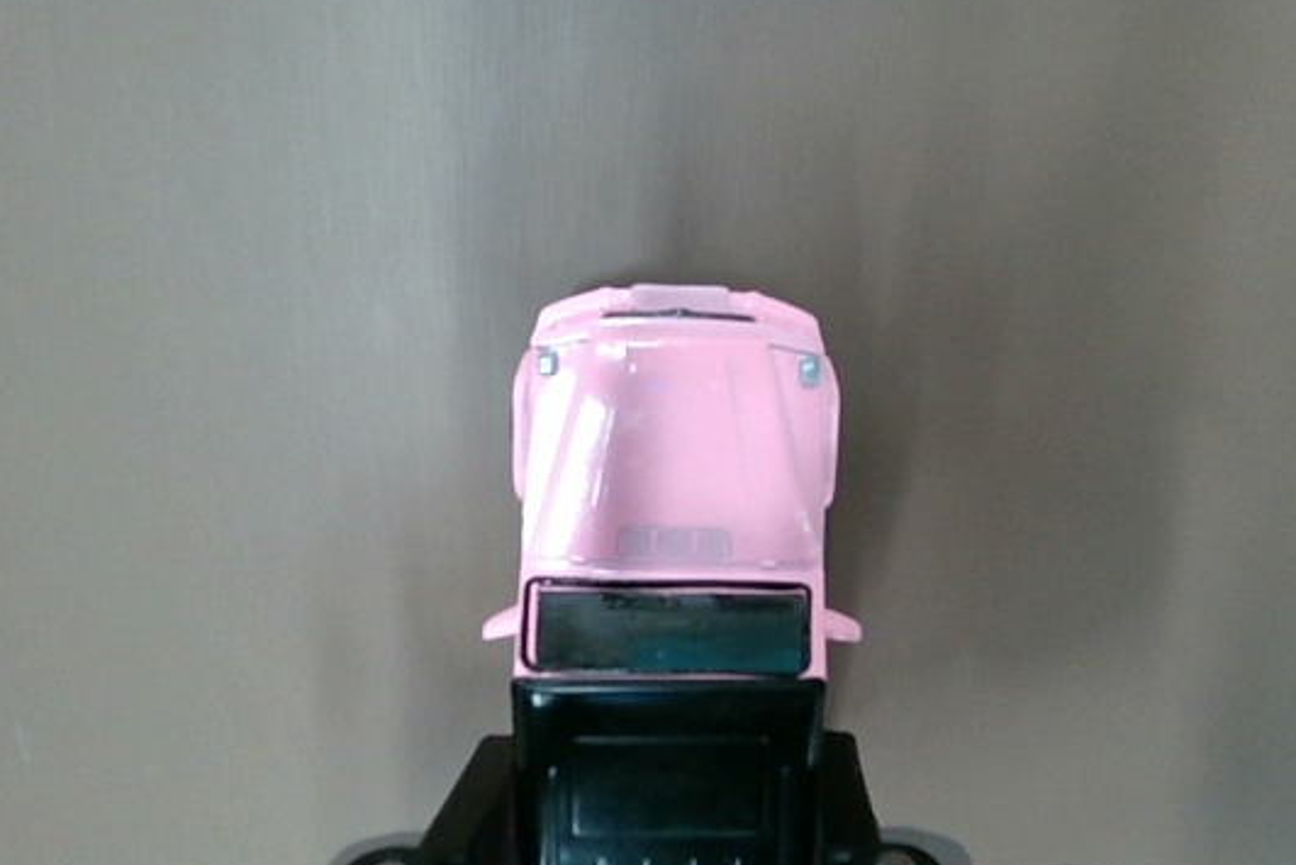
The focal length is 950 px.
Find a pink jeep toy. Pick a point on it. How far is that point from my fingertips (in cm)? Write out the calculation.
Where the fingertips would meet: pixel (664, 781), depth ≈ 16.4 cm
Pink jeep toy: pixel (676, 408), depth ≈ 13.3 cm
Forward = object depth - fingertip depth = 13.3 - 16.4 = -3.1 cm
Right of the fingertips ≈ 0.4 cm
Down from the fingertips ≈ -6.5 cm
Total distance = √(forward² + right² + down²) = √((-3.1)² + 0.4² + (-6.5)²) = 7.2 cm
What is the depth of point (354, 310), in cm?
16.1
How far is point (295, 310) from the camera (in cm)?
16.0
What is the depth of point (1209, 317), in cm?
17.0
